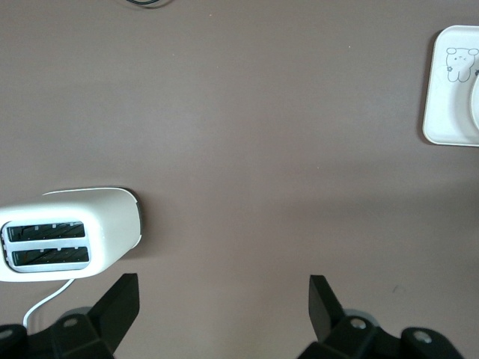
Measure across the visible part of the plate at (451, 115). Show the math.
Physical size ≈ 22.1 cm
Edge pixels: (450, 27), (450, 144)
Apparent size = 144 − 27 = 117 px
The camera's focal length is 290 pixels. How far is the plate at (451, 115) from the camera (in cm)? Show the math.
Depth = focal length × physical size / apparent size = 290 × 22.1 / 117 = 54.8 cm
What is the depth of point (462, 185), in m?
0.588
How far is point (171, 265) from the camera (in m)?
0.630
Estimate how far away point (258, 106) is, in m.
0.581
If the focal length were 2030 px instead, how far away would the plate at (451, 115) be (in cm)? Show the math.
Depth = focal length × physical size / apparent size = 2030 × 22.1 / 117 = 383.4 cm
